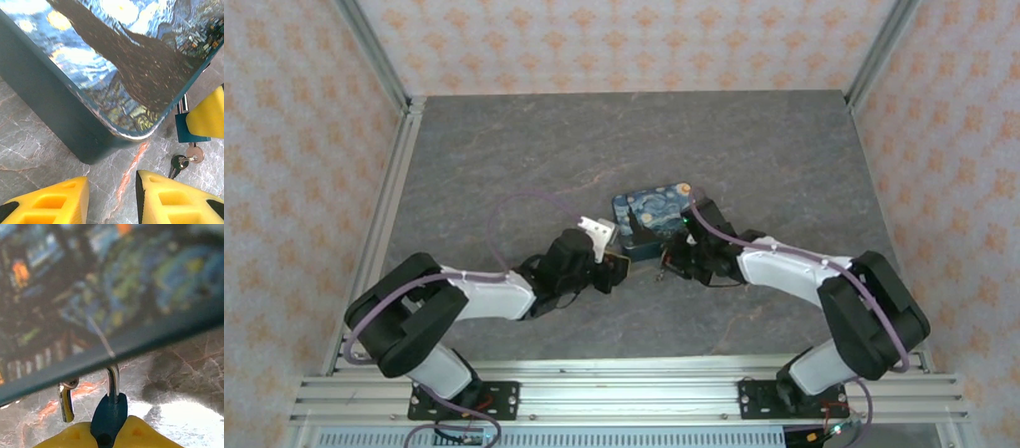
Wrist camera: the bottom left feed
point (198, 397) depth (from camera) = 103 millimeters
the teal padlock at (110, 414) camera range = 89 millimeters
3D distance between the teal padlock at (110, 414) and point (188, 428) = 40 millimeters
spatial distance point (4, 441) to point (122, 405) = 136 millimeters
real distance point (212, 386) to point (198, 397) = 8 millimeters
camera depth of point (122, 405) = 94 millimeters
distance from camera to point (188, 428) = 109 millimeters
3D dist point (215, 447) to point (107, 445) = 49 millimeters
